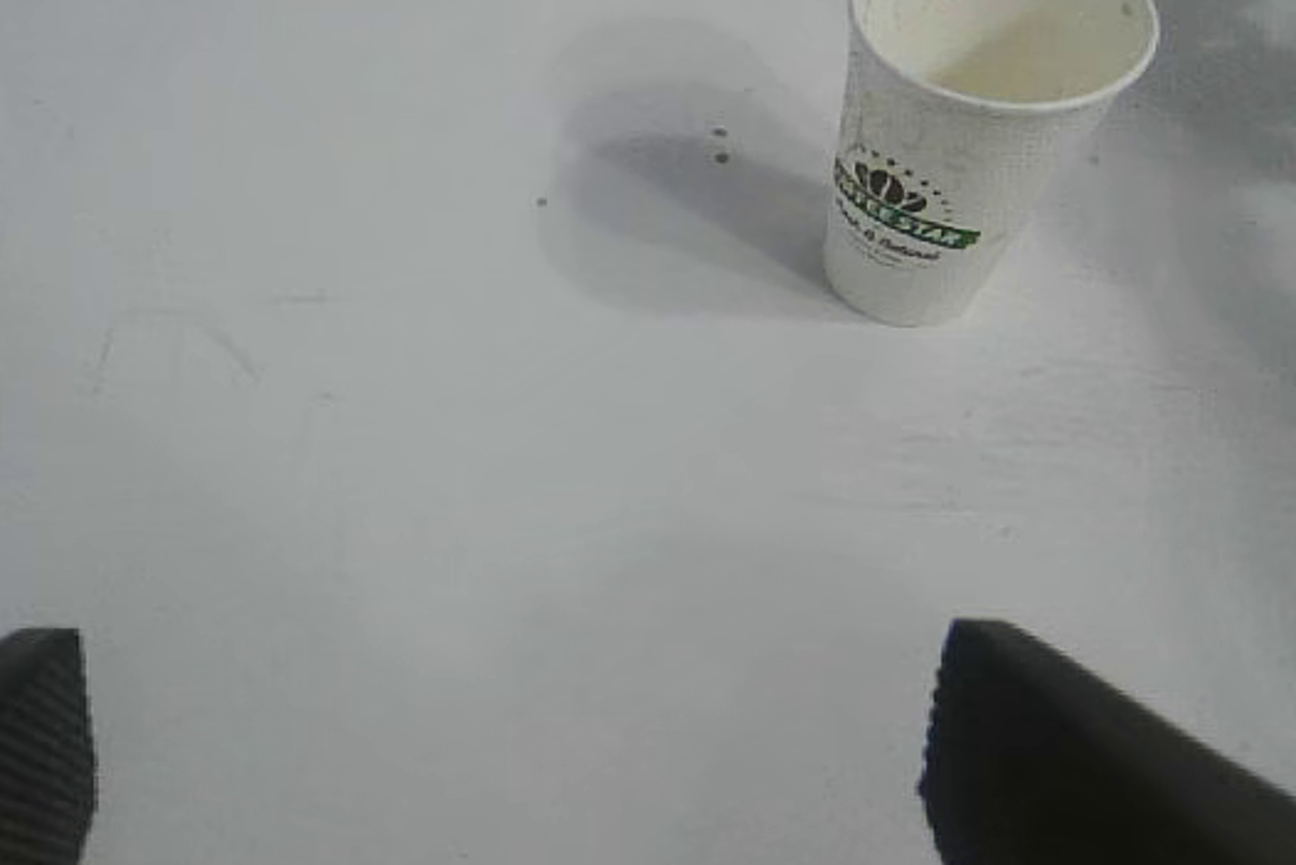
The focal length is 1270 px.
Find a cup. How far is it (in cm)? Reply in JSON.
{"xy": [1004, 33], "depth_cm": 40.7}
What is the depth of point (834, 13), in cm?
54.2
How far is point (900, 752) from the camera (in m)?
0.36
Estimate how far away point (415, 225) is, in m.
0.47
